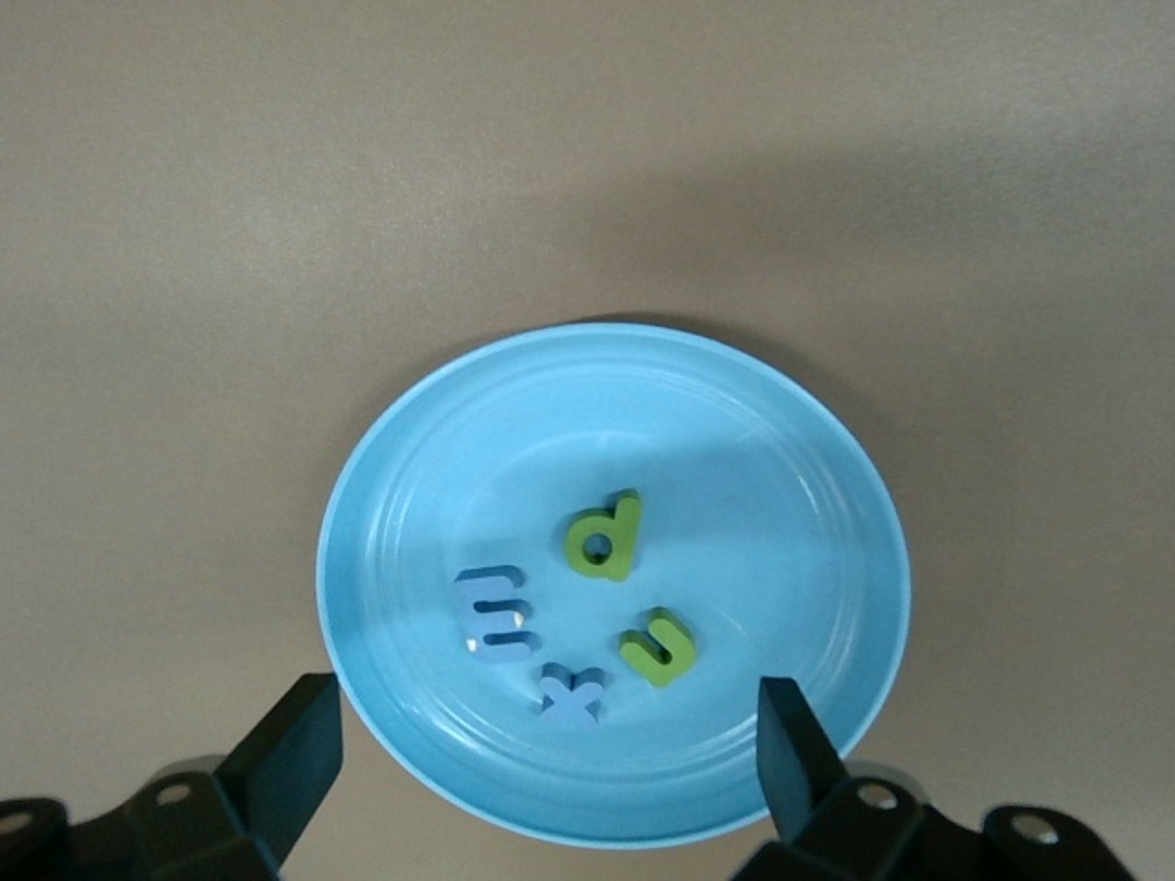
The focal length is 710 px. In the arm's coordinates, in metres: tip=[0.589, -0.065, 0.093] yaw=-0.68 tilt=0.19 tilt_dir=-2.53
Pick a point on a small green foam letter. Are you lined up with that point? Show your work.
Small green foam letter: pixel (601, 536)
Where the gripper would land: (576, 560)
Error right in the image: about 0.009 m
Error up in the image: about 0.006 m
Image right, in the arm's axes = (cos(yaw), sin(yaw)) = (cos(-0.68), sin(-0.68)) = (0.778, -0.629)
Image up, in the arm's axes = (-sin(yaw), cos(yaw)) = (0.629, 0.778)
Move = error right * image right + error up * image up = 0.009 * (0.778, -0.629) + 0.006 * (0.629, 0.778) = (0.011, -0.001) m
Target = tip + move = (0.589, -0.065) + (0.011, -0.001) = (0.600, -0.066) m
Distance to move = sqrt(0.011^2 + (-0.001)^2) = 0.011 m
Lined up (within 0.02 m)? 0.011 < 0.02, so yes
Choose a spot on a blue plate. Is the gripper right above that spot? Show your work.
Blue plate: pixel (768, 542)
Where the gripper would land: (576, 560)
Error right in the image: about 0.068 m
Error up in the image: about 0.003 m
Image right, in the arm's axes = (cos(yaw), sin(yaw)) = (cos(-0.68), sin(-0.68)) = (0.778, -0.629)
Image up, in the arm's axes = (-sin(yaw), cos(yaw)) = (0.629, 0.778)
Move = error right * image right + error up * image up = 0.068 * (0.778, -0.629) + 0.003 * (0.629, 0.778) = (0.055, -0.040) m
Target = tip + move = (0.589, -0.065) + (0.055, -0.040) = (0.644, -0.105) m
Distance to move = sqrt(0.055^2 + (-0.040)^2) = 0.068 m
Lined up (within 0.02 m)? 0.068 >= 0.02, so no
